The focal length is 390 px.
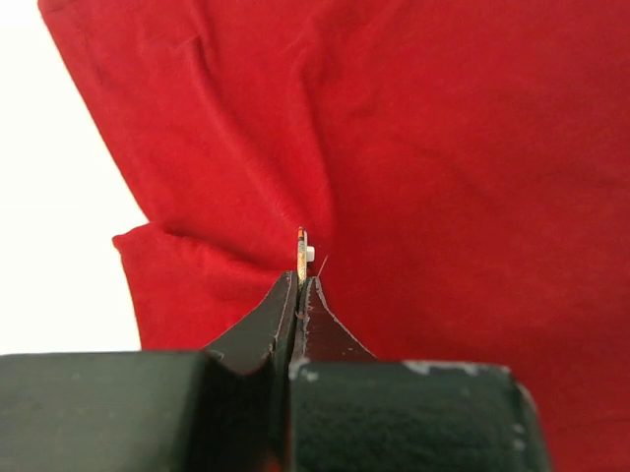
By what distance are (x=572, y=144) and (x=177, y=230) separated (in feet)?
0.829

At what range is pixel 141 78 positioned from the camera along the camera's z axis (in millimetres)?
327

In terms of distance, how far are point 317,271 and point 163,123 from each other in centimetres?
17.9

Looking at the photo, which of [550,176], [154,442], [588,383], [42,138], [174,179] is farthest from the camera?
[42,138]

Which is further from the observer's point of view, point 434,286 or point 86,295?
point 86,295

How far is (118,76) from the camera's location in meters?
0.337

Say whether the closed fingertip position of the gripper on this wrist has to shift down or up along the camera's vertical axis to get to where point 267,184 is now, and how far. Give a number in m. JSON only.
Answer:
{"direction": "up", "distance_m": 0.055}

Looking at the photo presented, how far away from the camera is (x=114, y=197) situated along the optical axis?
311 millimetres

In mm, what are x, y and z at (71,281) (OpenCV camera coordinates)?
(-195, 33, 310)

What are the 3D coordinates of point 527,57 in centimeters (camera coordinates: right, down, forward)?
(12.3, -10.5, 21.9)

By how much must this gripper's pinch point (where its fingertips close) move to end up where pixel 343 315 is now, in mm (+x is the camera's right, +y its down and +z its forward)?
(23, 27, 79)

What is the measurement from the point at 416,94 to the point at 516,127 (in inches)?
2.40

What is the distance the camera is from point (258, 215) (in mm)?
261

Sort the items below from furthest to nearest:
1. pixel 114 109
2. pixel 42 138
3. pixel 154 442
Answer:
pixel 42 138, pixel 114 109, pixel 154 442

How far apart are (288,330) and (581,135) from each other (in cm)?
20.0

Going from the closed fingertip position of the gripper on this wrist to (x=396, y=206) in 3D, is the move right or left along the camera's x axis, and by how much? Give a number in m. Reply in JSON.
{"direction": "right", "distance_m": 0.054}

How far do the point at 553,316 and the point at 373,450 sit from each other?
7.87 inches

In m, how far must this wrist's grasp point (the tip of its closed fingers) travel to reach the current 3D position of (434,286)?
0.097

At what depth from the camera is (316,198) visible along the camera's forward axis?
249mm

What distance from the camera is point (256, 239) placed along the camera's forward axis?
25.8 cm

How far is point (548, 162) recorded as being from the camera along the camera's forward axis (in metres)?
0.205

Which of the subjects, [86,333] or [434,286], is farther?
[86,333]

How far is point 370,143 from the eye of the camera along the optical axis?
0.243 m

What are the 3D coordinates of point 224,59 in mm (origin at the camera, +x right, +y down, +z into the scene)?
(-68, -141, 299)

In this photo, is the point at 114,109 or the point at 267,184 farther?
the point at 114,109

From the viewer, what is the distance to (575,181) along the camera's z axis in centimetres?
19.9

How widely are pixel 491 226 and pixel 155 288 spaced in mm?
225
